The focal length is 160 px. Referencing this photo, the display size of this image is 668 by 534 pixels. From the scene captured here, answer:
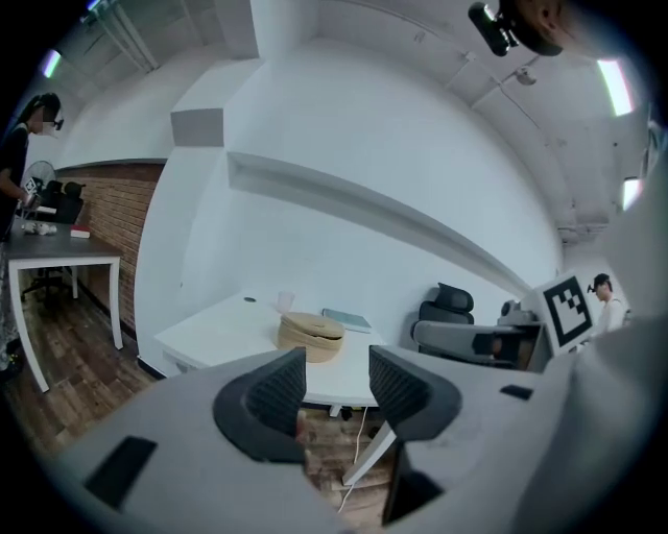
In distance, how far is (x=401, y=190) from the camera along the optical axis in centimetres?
77.3

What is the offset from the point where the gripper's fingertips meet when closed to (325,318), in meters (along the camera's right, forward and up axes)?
(-0.046, 0.458, -0.143)

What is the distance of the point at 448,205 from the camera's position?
83.0 cm

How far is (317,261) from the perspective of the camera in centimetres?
88.2

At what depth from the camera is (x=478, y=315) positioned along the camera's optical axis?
1113mm

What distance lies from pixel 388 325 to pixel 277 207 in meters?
1.009

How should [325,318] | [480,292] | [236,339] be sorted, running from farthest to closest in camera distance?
[480,292], [325,318], [236,339]

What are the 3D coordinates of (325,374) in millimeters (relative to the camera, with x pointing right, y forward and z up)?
(-28, 380, -299)

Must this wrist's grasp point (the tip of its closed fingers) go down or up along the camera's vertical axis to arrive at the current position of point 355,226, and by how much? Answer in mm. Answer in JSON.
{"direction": "up", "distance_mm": 285}

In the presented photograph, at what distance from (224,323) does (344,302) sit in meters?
0.633

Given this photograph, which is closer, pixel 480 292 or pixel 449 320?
pixel 449 320

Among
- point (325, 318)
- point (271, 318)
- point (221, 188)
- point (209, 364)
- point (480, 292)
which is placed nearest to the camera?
point (209, 364)

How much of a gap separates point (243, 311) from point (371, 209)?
0.872 m

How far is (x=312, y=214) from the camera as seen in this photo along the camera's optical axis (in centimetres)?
86.6

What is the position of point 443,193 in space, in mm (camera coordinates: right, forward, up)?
(672, 821, 455)

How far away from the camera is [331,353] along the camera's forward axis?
44.5 centimetres

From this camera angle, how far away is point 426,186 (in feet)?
2.621

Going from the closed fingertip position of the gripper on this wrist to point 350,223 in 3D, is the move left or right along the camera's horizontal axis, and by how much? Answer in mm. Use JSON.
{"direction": "right", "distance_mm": 78}

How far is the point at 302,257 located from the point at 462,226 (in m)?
1.046

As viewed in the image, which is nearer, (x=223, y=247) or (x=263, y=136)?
(x=263, y=136)

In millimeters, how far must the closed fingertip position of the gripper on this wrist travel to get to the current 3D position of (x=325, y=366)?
394

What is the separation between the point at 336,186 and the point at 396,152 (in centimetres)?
40.7

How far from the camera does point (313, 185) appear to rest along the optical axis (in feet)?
2.810

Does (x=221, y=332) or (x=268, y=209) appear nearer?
(x=221, y=332)

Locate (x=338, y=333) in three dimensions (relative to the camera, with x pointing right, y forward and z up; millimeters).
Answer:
(10, 466, -209)

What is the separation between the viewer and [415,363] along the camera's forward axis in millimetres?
75

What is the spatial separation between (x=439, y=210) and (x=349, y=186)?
56.5 cm
